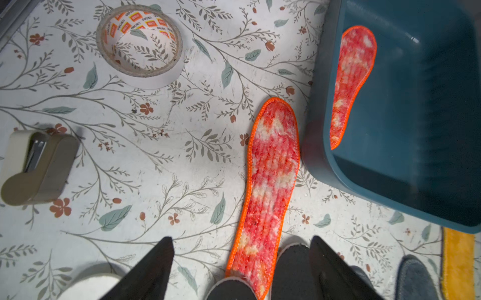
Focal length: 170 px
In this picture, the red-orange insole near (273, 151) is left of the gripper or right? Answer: right
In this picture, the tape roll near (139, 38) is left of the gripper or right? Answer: left
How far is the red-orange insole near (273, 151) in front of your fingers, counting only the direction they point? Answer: about 13.7 cm
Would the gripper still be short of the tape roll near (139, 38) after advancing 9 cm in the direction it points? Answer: yep
